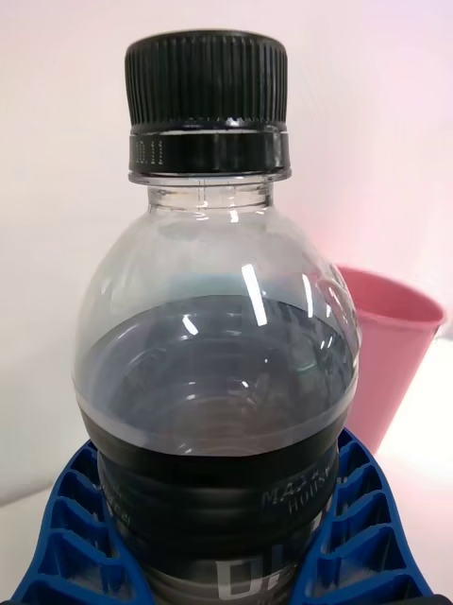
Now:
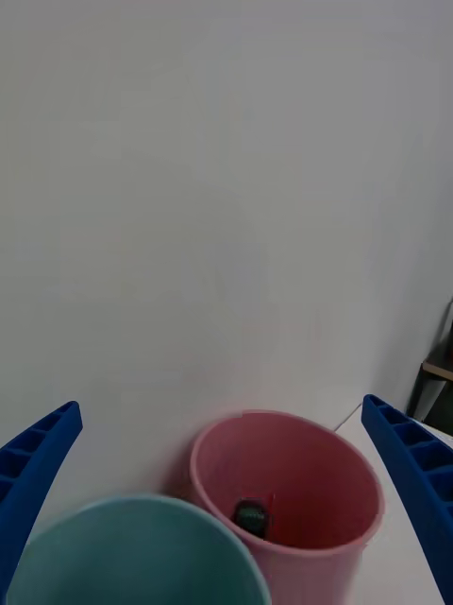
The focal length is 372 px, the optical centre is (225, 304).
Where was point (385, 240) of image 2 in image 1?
out of view
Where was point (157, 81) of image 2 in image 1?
out of view
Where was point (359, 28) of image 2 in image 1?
out of view
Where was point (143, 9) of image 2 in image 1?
out of view
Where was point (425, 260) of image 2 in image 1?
out of view
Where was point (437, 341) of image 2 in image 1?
out of view
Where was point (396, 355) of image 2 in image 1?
out of view
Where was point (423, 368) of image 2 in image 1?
out of view
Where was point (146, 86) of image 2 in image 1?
out of view
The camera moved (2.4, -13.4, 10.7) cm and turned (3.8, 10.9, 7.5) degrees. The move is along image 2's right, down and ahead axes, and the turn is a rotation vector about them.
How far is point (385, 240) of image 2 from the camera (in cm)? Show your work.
In image 1: out of view, so can't triangulate
Estimated depth ≈ 62.5 cm
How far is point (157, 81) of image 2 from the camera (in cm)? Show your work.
In image 1: out of view, so can't triangulate
Estimated depth ≈ 22.8 cm
